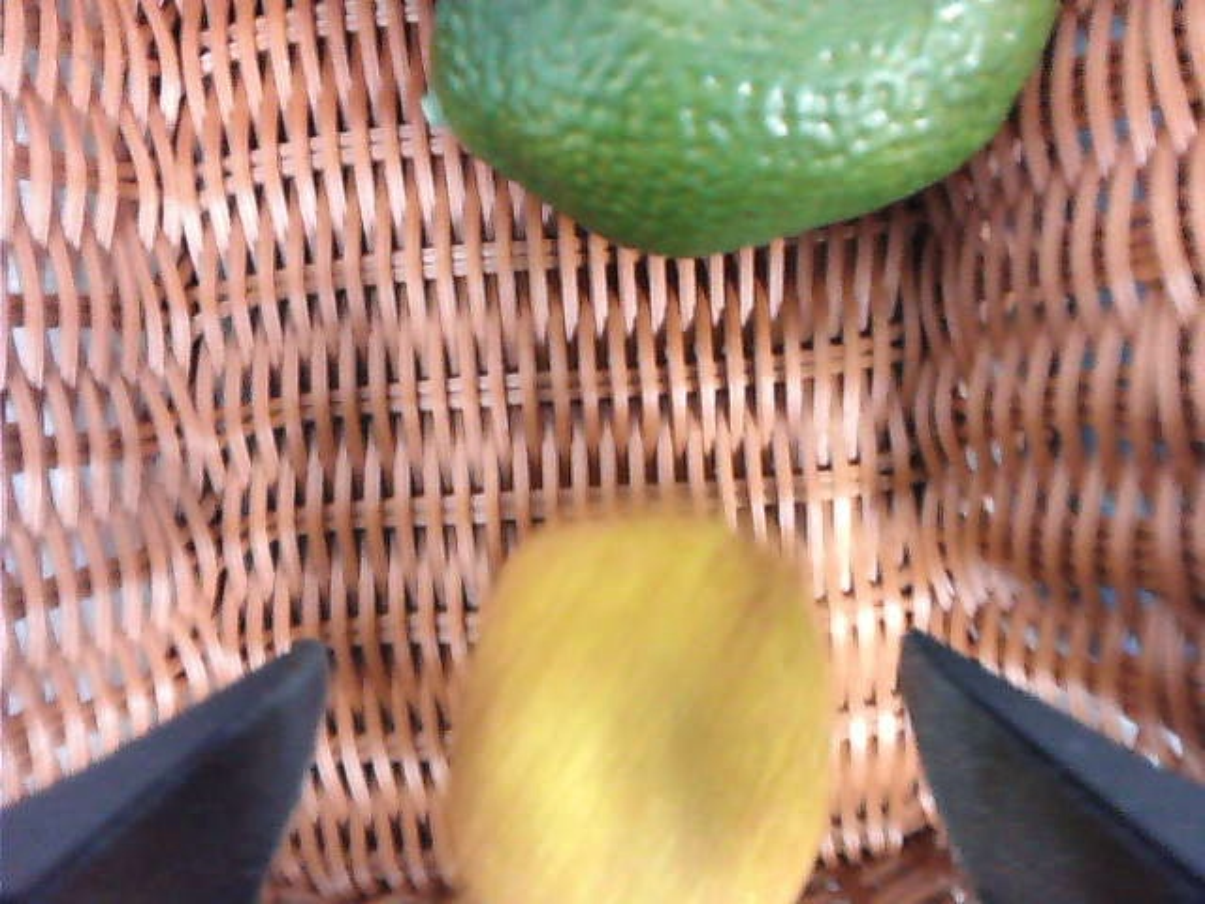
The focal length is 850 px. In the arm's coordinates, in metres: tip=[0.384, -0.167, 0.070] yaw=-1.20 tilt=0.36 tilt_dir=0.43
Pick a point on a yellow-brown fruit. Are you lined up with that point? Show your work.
Yellow-brown fruit: pixel (641, 724)
Where the gripper would land: (623, 658)
Error right in the picture ≈ 0.002 m
Error up in the picture ≈ -0.006 m
Picture right, in the arm's axes = (cos(yaw), sin(yaw)) = (cos(-1.20), sin(-1.20)) = (0.362, -0.932)
Picture up, in the arm's axes = (-sin(yaw), cos(yaw)) = (0.932, 0.362)
Move = error right × picture right + error up × picture up = 0.002 × (0.362, -0.932) + (-0.006) × (0.932, 0.362) = (-0.005, -0.004) m
Target = tip + move = (0.384, -0.167) + (-0.005, -0.004) = (0.379, -0.171) m
Distance to move = √((-0.005)² + (-0.004)²) = 0.006 m
Lined up (within 0.02 m)? 0.006 < 0.02, so yes
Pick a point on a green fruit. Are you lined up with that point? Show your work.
Green fruit: pixel (735, 113)
Where the gripper would land: (623, 658)
Error right in the picture ≈ 0.015 m
Error up in the picture ≈ 0.071 m
Picture right, in the arm's axes = (cos(yaw), sin(yaw)) = (cos(-1.20), sin(-1.20)) = (0.362, -0.932)
Picture up, in the arm's axes = (-sin(yaw), cos(yaw)) = (0.932, 0.362)
Move = error right × picture right + error up × picture up = 0.015 × (0.362, -0.932) + 0.071 × (0.932, 0.362) = (0.072, 0.012) m
Target = tip + move = (0.384, -0.167) + (0.072, 0.012) = (0.456, -0.155) m
Distance to move = √(0.072² + 0.012²) = 0.073 m
Lined up (within 0.02 m)? 0.073 ≥ 0.02, so no
